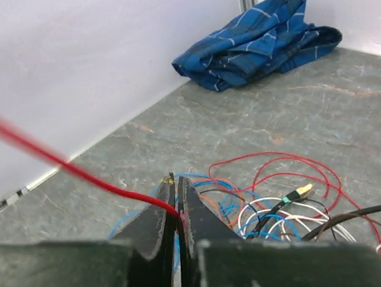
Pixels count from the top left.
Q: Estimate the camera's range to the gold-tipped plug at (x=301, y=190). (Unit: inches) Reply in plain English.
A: From the viewpoint of this photo, the gold-tipped plug at (x=301, y=190) is 14.7 inches away.
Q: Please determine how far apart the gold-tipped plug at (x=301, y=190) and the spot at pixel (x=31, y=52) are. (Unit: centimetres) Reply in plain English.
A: The straight-line distance between the gold-tipped plug at (x=301, y=190) and the spot at pixel (x=31, y=52) is 47.8 centimetres.
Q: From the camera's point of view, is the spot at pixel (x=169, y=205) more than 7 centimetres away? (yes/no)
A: Yes.
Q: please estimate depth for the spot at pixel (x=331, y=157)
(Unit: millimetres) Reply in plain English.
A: Seen from the camera, the spot at pixel (x=331, y=157) lies at a depth of 415 millimetres.
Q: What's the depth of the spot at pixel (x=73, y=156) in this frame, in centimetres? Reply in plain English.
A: The spot at pixel (x=73, y=156) has a depth from the camera of 61.2 centimetres.
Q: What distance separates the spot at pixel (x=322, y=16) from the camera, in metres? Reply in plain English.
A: The z-distance from the camera to the spot at pixel (x=322, y=16) is 0.623 metres.
